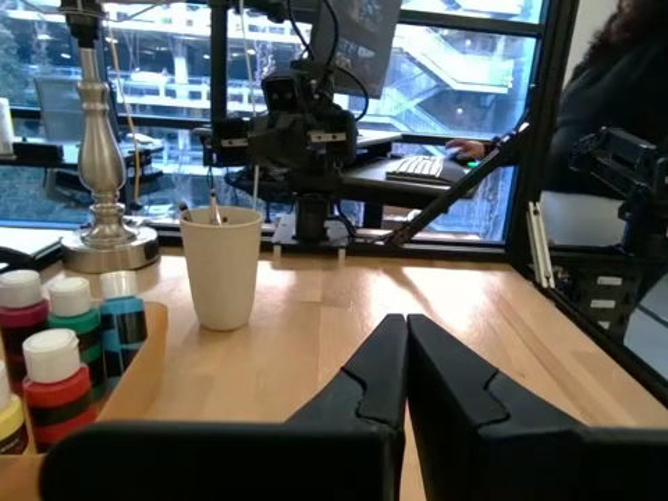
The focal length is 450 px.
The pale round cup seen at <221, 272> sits 47 cm from the camera.
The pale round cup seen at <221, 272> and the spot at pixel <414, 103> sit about 328 cm from each other.
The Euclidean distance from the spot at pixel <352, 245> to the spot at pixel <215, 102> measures 76 cm.
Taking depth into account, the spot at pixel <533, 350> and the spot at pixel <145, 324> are 40 cm apart.
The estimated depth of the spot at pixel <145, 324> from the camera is 38 cm.
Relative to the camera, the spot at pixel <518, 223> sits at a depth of 76 cm.
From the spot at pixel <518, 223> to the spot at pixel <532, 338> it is 30 cm.
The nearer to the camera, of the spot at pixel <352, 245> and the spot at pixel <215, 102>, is the spot at pixel <352, 245>.
